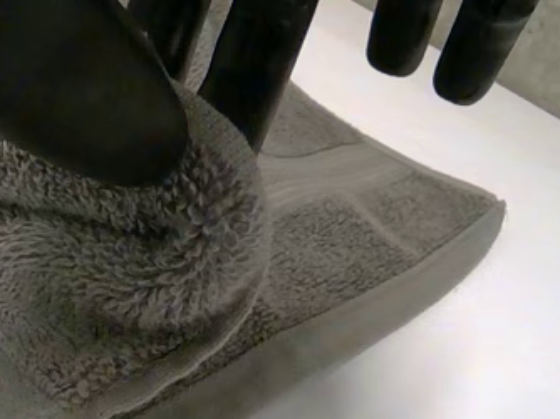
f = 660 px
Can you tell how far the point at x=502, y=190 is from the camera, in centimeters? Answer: Relative to the camera, the point at x=502, y=190 sits at a depth of 46.1 cm.
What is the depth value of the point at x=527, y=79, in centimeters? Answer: From the lens, the point at x=527, y=79 is about 68.8 cm away.
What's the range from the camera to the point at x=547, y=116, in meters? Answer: The distance from the camera to the point at x=547, y=116 is 0.663 m.
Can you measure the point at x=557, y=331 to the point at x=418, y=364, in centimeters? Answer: The 3D distance between the point at x=557, y=331 and the point at x=418, y=364 comes to 10.6 cm.
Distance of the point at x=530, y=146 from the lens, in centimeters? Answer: The depth of the point at x=530, y=146 is 56.9 cm.
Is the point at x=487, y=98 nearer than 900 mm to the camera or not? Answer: Yes
